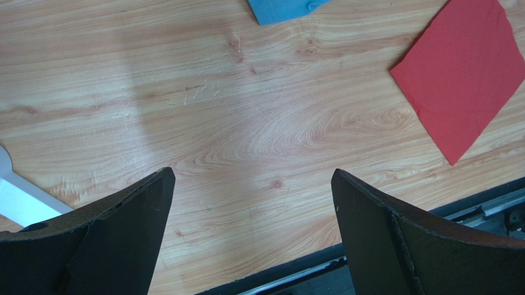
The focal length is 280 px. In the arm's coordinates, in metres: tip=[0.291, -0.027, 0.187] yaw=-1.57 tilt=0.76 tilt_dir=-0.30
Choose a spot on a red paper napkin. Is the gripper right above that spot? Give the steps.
Red paper napkin: pixel (460, 73)
Where the gripper would land: (210, 133)
Gap right in the image ≈ 0.360 m
Gap up in the image ≈ 0.078 m
Image right, in the arm's axes = (cos(yaw), sin(yaw)) = (cos(-1.57), sin(-1.57)) = (0.001, -1.000)
Image up, in the arm's axes = (-sin(yaw), cos(yaw)) = (1.000, 0.001)
Move = gap right × image right + gap up × image up = 0.360 × (0.001, -1.000) + 0.078 × (1.000, 0.001) = (0.078, -0.360) m
New position = tip + move = (0.291, -0.027) + (0.078, -0.360) = (0.369, -0.387) m
Distance to move = √(0.078² + (-0.360)²) = 0.368 m
Lined up (within 0.02 m)? 0.368 ≥ 0.02, so no
